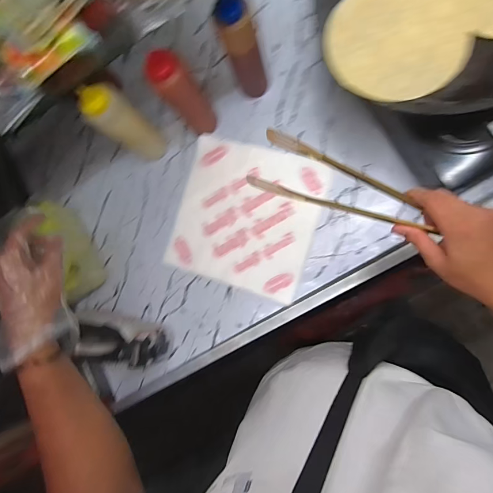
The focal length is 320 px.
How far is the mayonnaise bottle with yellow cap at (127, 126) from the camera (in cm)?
55.0
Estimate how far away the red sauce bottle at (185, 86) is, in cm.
52.8
